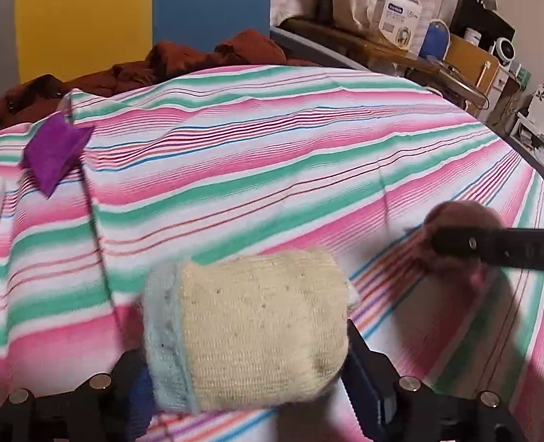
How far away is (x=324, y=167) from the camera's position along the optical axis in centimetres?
23.7

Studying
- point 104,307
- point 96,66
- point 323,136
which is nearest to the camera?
point 104,307

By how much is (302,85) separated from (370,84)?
147 mm

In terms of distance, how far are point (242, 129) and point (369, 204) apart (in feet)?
0.418

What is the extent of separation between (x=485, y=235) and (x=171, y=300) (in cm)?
14.8

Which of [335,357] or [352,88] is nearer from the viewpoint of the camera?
[335,357]

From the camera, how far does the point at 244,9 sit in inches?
28.71

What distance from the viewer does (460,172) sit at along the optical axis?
1.011ft

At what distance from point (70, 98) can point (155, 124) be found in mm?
109

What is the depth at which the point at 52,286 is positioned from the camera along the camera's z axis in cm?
11.3

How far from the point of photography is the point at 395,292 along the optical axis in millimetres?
157

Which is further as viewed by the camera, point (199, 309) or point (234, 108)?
point (234, 108)

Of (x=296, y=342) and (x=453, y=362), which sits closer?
(x=296, y=342)

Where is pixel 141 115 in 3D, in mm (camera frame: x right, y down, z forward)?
(-112, -94, 231)

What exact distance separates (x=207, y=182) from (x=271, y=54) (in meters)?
0.292

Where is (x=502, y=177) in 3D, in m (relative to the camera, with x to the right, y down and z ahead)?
(0.352, -0.074, 0.351)

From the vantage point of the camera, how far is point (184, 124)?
0.795ft

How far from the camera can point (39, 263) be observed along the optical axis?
0.390 ft

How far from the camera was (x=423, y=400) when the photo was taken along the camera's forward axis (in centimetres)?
6.3

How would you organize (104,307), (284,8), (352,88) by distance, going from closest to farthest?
(104,307), (352,88), (284,8)

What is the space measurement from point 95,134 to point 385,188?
0.240m

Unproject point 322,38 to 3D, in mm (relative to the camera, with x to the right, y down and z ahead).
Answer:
(182, -635, 880)

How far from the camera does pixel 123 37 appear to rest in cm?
59.6
